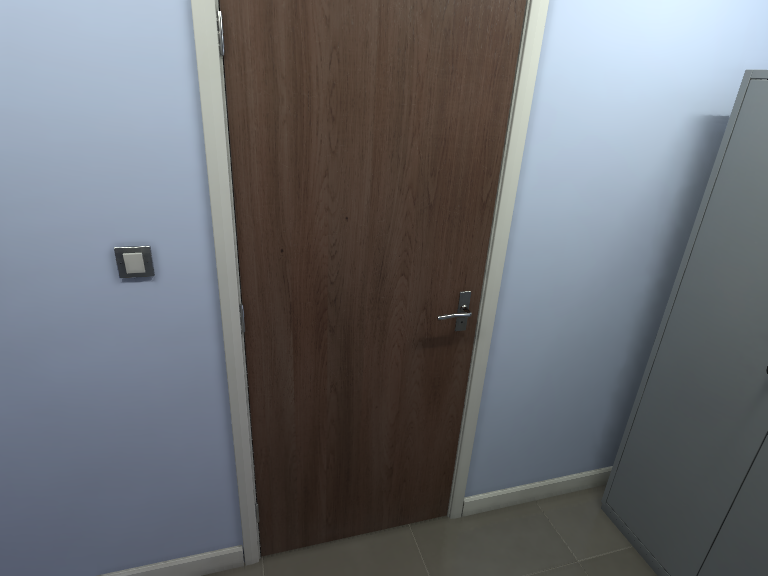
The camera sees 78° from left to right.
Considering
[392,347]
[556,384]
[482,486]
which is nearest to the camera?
[392,347]

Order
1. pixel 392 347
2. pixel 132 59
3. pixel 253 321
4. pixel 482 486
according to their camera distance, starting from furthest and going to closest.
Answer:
pixel 482 486 > pixel 392 347 > pixel 253 321 > pixel 132 59

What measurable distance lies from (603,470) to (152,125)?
2287 mm

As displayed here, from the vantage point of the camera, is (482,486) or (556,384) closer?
(556,384)

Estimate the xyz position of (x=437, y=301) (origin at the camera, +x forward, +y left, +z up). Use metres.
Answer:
(1.565, -0.178, -0.045)

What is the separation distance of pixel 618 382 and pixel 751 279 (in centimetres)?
72.8

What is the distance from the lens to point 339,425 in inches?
65.40

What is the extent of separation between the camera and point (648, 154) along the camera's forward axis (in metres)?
1.564

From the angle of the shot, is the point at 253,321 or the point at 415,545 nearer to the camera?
the point at 253,321

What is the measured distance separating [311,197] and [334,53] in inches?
14.43

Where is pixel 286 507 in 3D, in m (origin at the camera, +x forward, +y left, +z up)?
(1.748, 0.362, -0.815)

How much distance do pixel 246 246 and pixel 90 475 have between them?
0.885m

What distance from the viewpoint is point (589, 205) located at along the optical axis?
1580 mm

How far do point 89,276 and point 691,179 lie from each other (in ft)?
6.337

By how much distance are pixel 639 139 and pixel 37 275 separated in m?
1.794

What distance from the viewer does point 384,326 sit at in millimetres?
1545

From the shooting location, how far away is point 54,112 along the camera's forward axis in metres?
1.057

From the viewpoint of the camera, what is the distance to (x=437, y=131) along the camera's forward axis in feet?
4.360

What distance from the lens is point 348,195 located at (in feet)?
4.366

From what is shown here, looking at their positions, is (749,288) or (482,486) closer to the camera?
(749,288)

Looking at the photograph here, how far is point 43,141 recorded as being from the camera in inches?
42.25

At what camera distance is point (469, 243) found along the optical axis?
1.509 m

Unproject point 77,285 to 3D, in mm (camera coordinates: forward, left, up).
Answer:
(1220, 794, 6)
